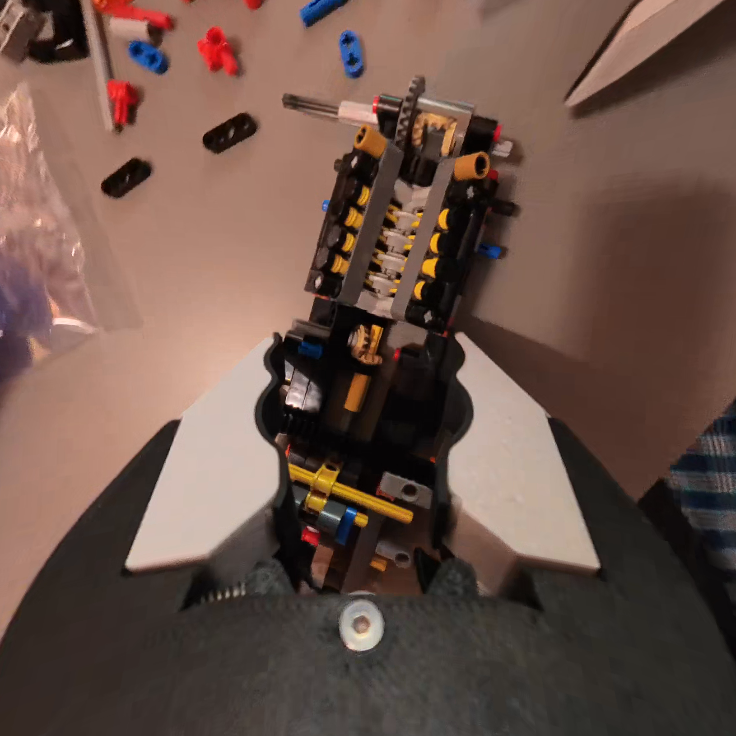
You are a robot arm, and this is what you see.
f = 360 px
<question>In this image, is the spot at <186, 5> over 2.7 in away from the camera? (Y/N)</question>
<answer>Y</answer>
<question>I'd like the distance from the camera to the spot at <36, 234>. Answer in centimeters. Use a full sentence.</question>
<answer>The spot at <36, 234> lies at roughly 15.9 cm from the camera.</answer>
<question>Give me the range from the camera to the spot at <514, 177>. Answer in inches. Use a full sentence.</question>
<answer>The camera sees the spot at <514, 177> at a depth of 5.7 in.</answer>
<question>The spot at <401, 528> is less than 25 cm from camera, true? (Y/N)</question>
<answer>Y</answer>
